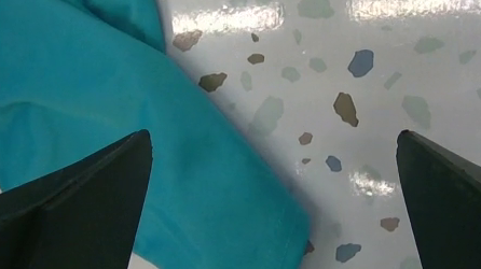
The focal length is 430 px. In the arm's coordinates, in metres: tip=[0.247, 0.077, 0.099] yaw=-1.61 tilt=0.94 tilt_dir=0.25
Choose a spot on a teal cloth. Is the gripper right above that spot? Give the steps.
Teal cloth: at (49, 67)
Where the gripper would land: (332, 124)
Gap right in the image ≈ -0.180 m
Gap up in the image ≈ 0.033 m
Image right, in the arm's axes = (cos(yaw), sin(yaw)) = (cos(-1.61), sin(-1.61)) = (-0.039, -0.999)
Image up, in the arm's axes = (-sin(yaw), cos(yaw)) = (0.999, -0.039)
Move = gap right · image right + gap up · image up = -0.180 · (-0.039, -0.999) + 0.033 · (0.999, -0.039) = (0.040, 0.179) m
New position = tip + move = (0.247, 0.077) + (0.040, 0.179) = (0.287, 0.256) m
Distance to move = √(0.040² + 0.179²) = 0.183 m
Lined up (within 0.02 m)? 0.183 ≥ 0.02, so no
